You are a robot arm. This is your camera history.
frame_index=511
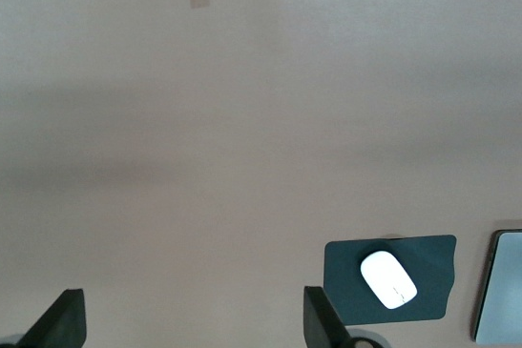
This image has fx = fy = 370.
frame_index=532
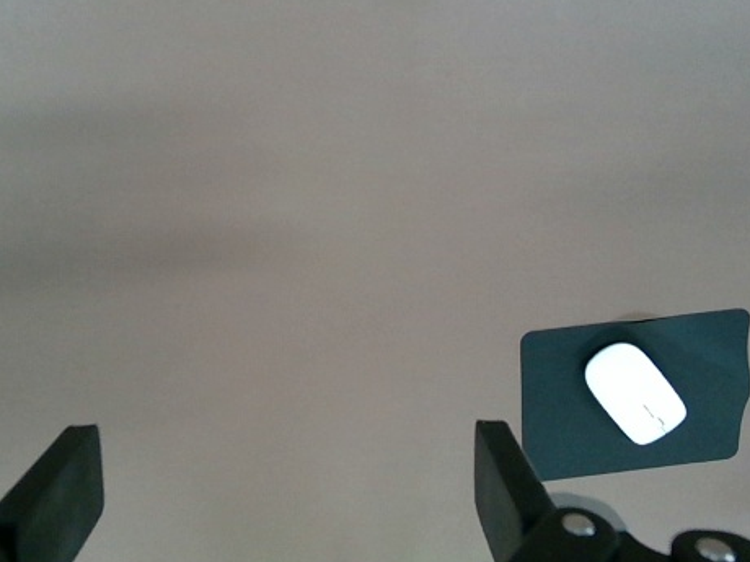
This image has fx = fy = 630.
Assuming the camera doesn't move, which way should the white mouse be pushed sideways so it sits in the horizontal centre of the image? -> left
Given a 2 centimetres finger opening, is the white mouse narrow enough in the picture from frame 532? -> no
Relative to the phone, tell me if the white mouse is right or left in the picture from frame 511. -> left
